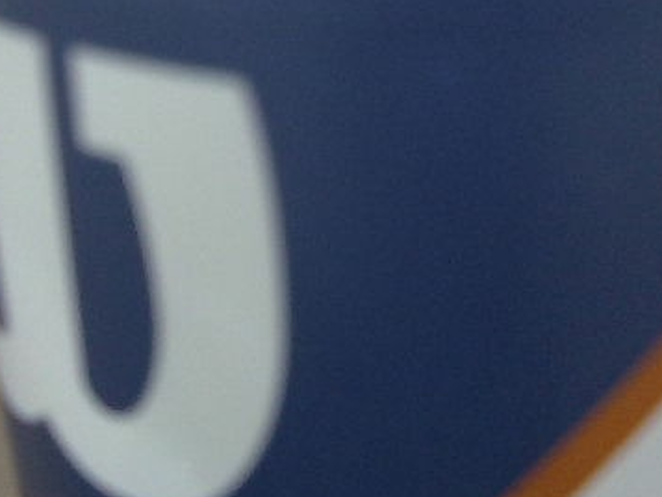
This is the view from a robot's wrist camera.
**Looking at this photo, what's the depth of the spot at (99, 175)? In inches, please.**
It's roughly 6.9 inches from the lens.

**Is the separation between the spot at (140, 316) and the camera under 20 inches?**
Yes

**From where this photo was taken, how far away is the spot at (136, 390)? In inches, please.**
6.8 inches, roughly.

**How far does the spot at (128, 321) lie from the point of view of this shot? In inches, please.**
I'd estimate 6.8 inches.

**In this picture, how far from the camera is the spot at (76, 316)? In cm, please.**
18.5 centimetres.

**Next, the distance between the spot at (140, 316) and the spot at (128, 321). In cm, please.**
Around 0.3 centimetres, point to point.

